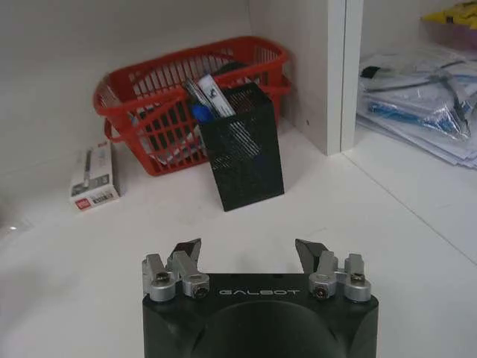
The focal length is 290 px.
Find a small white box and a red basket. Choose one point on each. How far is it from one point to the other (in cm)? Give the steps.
Small white box: pixel (93, 175), depth ≈ 40.1 cm
Red basket: pixel (164, 107), depth ≈ 33.0 cm
Gap across the image ≈ 13.7 cm
Depth gap = 40.1 - 33.0 = 7.1 cm
Distance = sqrt(gap across the image^2 + depth gap^2) = sqrt(13.7^2 + 7.1^2) = 15.4 cm
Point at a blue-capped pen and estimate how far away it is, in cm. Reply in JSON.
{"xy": [200, 113], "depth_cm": 25.4}
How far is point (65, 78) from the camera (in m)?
0.456
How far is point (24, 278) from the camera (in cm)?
30.4
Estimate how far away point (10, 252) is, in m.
0.341
